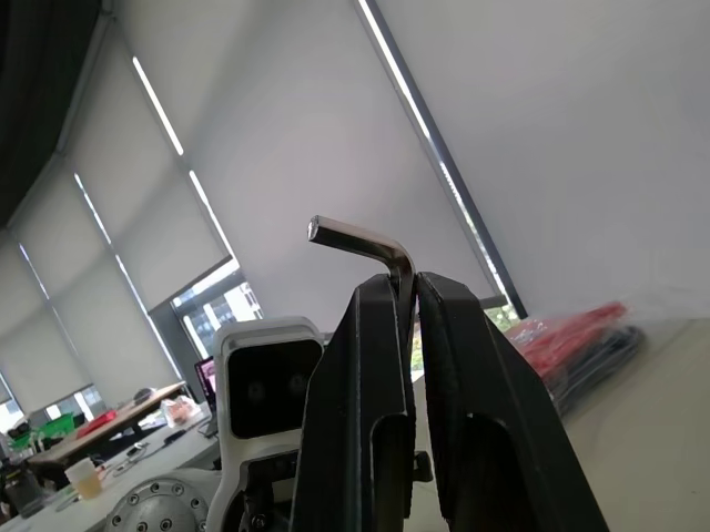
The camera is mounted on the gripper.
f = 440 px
Find the real distance, not the image one, between the point at (488, 246) and the loose hex key seen at (366, 243).
(1) 2099 mm (2) 1119 mm

2

The loose hex key seen at (366, 243): more than 220 mm from the lens or not?
(1) No (2) Yes

1

How far is the point at (504, 265) from the point at (585, 353)?
(1) 588 mm (2) 881 mm (3) 392 mm

1

